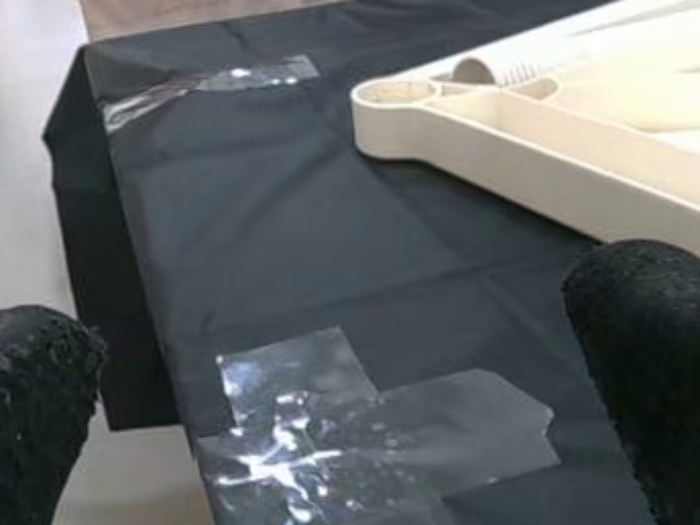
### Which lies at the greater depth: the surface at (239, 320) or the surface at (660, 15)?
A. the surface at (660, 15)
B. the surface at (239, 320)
A

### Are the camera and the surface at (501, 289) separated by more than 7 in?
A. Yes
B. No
A

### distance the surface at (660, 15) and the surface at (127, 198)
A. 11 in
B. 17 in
B

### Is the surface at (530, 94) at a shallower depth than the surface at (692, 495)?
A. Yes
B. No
B

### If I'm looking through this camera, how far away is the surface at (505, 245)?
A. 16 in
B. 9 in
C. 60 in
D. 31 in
A

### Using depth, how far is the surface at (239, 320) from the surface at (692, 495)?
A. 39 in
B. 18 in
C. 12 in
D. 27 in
C

